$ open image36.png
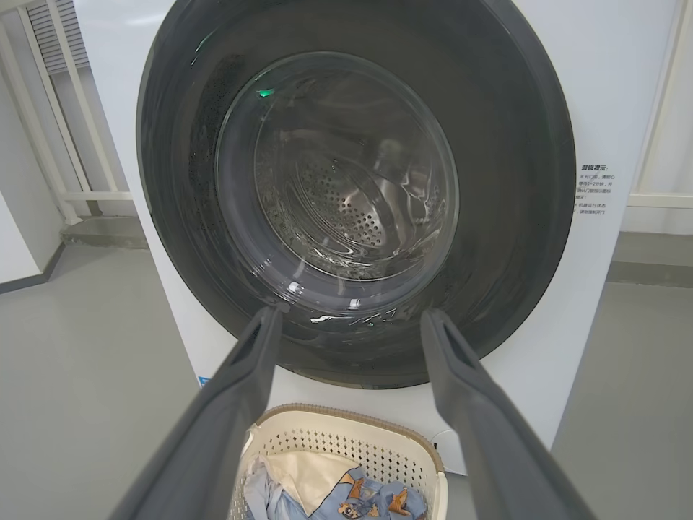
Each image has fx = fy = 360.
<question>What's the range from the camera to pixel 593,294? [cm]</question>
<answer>36.2 cm</answer>
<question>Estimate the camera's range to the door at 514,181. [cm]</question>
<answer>30.2 cm</answer>
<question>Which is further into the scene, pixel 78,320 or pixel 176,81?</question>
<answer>pixel 78,320</answer>
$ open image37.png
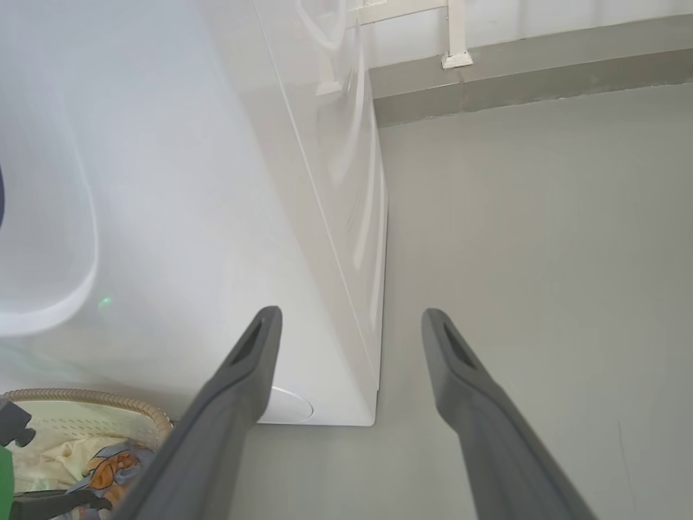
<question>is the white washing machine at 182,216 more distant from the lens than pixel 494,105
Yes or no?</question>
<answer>no</answer>
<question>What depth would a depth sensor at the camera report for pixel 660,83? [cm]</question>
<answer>76.1 cm</answer>
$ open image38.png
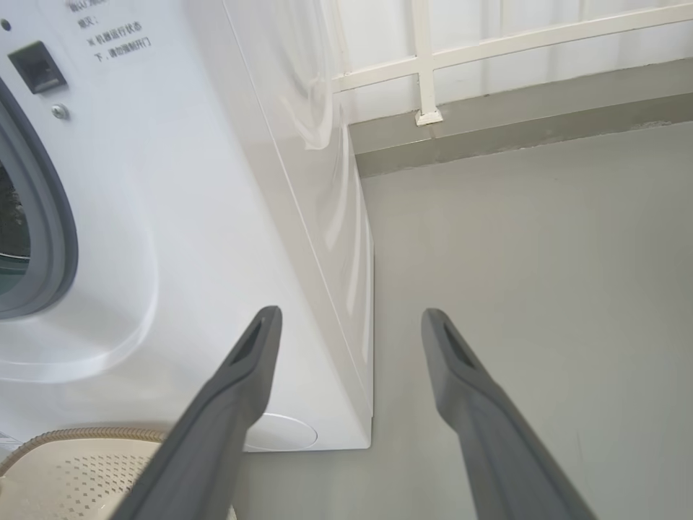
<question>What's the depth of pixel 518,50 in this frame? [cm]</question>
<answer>83.0 cm</answer>
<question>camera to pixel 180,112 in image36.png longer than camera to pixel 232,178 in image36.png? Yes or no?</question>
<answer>no</answer>
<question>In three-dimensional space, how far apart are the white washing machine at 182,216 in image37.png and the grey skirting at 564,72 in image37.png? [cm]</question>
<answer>88.0 cm</answer>
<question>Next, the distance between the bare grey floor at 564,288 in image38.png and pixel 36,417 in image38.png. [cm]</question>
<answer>74.5 cm</answer>
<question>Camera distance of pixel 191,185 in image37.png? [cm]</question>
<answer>15.8 cm</answer>
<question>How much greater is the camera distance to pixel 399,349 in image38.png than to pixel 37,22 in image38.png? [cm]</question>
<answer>38.4 cm</answer>
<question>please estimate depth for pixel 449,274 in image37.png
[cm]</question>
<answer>51.9 cm</answer>
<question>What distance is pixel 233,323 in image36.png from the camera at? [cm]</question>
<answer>48.3 cm</answer>
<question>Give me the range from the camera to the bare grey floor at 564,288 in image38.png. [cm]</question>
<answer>55.9 cm</answer>
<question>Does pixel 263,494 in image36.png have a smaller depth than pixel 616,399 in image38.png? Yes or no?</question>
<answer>no</answer>
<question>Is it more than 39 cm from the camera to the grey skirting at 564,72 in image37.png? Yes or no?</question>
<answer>yes</answer>
